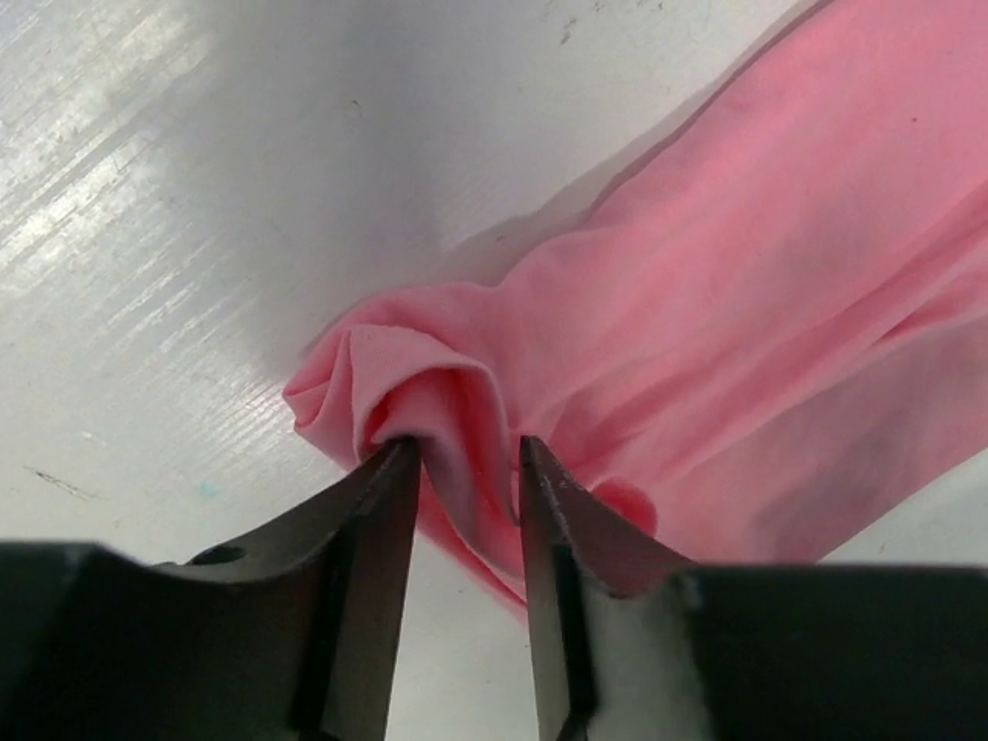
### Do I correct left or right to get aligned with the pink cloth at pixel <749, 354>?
right

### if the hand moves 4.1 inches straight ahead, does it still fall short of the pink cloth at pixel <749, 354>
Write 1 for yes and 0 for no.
0

